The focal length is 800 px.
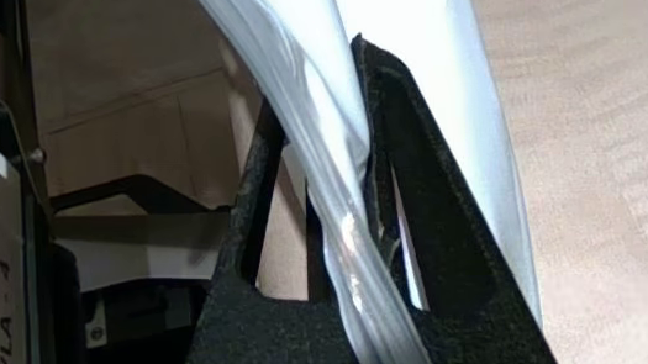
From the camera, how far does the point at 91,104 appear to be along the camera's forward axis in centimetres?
124.2

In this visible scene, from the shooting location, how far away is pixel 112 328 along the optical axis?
86.9 centimetres

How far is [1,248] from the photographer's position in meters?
0.41

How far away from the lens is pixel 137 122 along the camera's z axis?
1.21 m

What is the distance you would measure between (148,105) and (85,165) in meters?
0.13

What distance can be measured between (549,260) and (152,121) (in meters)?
1.00

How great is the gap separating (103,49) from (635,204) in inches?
44.53

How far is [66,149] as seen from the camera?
1220 millimetres

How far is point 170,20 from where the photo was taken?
127.9 cm

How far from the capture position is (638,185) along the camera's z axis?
0.28m

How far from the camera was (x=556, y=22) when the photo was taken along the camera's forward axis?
30.7 cm

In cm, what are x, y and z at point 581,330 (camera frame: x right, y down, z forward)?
(8.1, 4.6, 26.3)

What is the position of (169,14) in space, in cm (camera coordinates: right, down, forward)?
(-25.7, -28.0, 128.4)

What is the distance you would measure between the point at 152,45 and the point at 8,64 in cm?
81.3

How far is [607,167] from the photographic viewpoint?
28.2 centimetres

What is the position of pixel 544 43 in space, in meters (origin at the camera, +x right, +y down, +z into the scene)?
(0.084, -0.053, 0.305)
